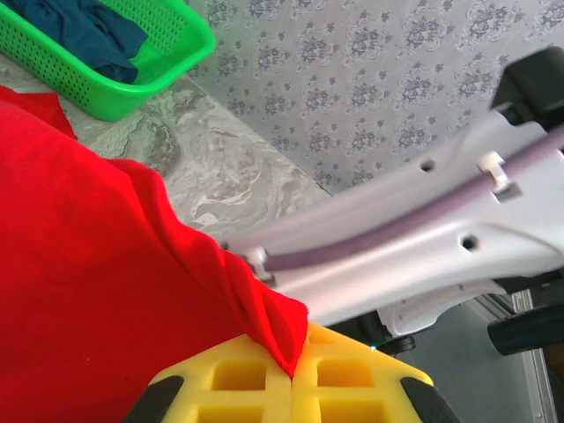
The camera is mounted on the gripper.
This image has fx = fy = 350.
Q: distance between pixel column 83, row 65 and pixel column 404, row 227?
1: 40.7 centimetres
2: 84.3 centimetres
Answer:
1
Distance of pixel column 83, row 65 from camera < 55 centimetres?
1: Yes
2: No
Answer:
1
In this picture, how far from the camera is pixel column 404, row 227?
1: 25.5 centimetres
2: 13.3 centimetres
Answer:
2
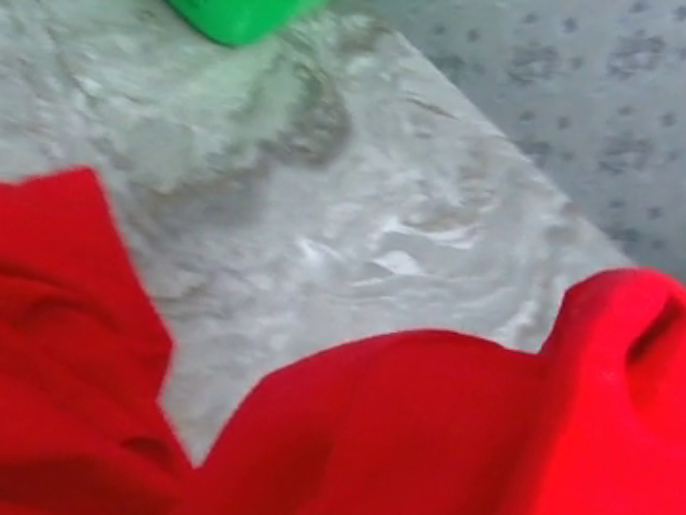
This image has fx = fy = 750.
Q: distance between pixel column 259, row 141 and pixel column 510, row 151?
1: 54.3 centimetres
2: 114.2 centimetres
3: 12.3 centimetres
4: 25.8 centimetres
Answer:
4
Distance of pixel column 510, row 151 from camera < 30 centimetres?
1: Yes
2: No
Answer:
2
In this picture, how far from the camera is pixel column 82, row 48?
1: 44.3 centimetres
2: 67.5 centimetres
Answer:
1
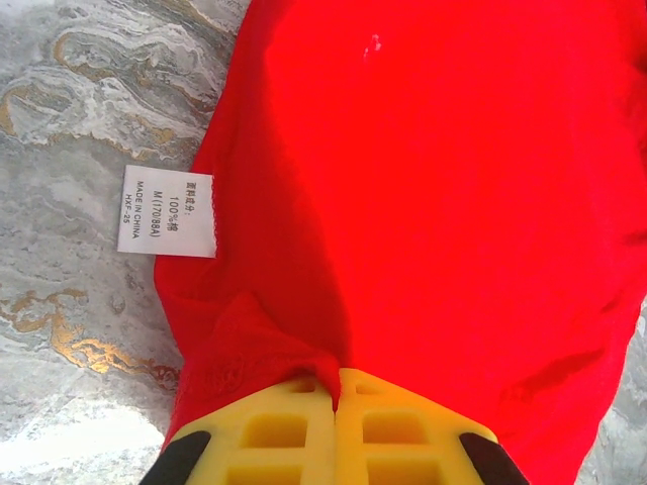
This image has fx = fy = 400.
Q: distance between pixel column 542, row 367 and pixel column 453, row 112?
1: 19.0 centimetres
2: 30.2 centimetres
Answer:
1
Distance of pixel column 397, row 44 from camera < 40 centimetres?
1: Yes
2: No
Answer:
1
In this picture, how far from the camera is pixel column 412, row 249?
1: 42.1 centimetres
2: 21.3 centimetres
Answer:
2
